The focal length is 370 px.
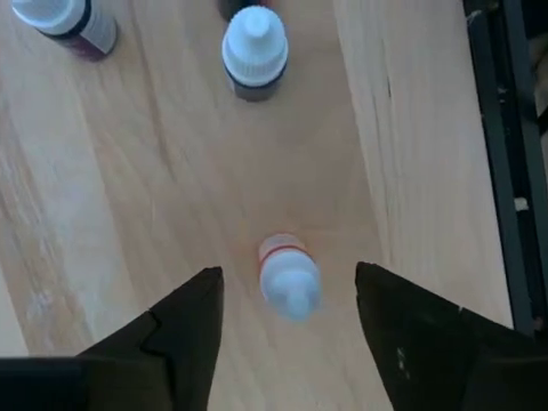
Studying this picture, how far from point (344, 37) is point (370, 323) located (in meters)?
0.10

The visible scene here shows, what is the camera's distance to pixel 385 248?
140 millimetres

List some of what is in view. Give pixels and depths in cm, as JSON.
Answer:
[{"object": "small red bottle", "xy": [287, 274], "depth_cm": 10.1}]

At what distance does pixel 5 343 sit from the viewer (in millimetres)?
135

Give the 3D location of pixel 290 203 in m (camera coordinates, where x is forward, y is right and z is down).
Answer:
(0.136, 0.006, -0.001)

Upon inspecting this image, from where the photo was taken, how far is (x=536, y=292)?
14.9 cm

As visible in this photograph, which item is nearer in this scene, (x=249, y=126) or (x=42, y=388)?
(x=42, y=388)

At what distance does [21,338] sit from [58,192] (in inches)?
2.35

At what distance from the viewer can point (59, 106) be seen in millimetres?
126

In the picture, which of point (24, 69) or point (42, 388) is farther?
point (24, 69)

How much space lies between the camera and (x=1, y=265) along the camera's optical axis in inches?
5.18

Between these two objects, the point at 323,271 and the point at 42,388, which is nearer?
the point at 42,388

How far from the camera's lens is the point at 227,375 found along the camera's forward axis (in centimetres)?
14.2

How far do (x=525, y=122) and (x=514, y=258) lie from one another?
5.1cm

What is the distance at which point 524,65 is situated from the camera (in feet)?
0.44

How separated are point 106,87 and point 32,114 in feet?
0.09

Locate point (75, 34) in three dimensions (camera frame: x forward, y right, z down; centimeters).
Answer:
(10.2, -5.6, -4.9)

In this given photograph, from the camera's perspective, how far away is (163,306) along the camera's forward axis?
75 mm
